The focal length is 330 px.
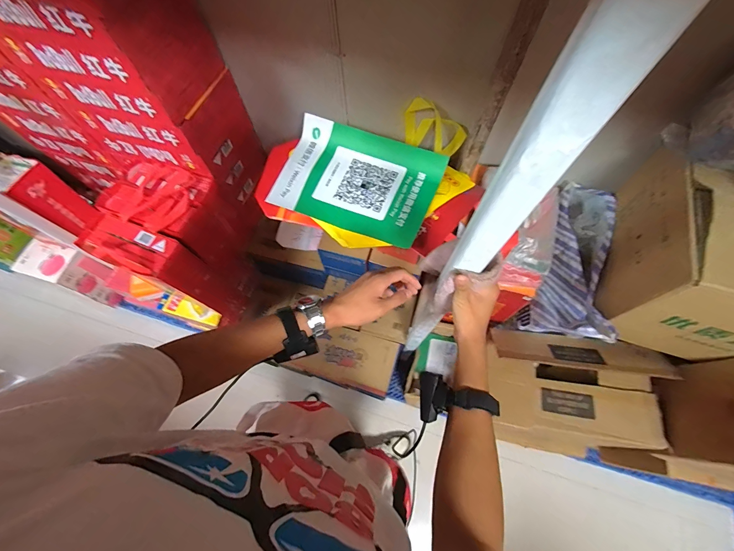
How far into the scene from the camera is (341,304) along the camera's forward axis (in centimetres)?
49.1

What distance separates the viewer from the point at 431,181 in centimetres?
86.8

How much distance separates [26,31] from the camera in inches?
26.06

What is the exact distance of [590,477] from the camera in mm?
1392

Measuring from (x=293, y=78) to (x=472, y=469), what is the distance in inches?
43.77

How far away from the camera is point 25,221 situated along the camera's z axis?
4.063 feet

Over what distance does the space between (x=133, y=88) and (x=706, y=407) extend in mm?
1510

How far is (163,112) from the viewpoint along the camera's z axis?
80.7cm

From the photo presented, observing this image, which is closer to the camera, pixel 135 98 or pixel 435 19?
pixel 135 98

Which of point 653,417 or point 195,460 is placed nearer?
point 195,460

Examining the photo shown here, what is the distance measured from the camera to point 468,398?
0.450m

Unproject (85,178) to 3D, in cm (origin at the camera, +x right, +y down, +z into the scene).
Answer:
(-129.2, -44.6, 150.2)

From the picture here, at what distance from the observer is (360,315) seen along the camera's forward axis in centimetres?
48.8

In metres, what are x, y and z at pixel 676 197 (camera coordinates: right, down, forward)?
(0.641, -0.161, 0.679)

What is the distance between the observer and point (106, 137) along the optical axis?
959 millimetres

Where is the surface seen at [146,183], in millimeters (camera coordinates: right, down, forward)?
(-664, -276, 984)

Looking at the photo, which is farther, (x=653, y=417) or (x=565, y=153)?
(x=653, y=417)

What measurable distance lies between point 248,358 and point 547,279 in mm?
930

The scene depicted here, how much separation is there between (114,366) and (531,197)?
0.435m

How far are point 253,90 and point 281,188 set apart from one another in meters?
0.419

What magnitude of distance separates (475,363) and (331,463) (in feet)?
0.789

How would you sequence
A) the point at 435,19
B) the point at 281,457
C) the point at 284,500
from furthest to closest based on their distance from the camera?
the point at 435,19 > the point at 281,457 > the point at 284,500

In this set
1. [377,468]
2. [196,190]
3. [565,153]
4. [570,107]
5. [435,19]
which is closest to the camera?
[570,107]
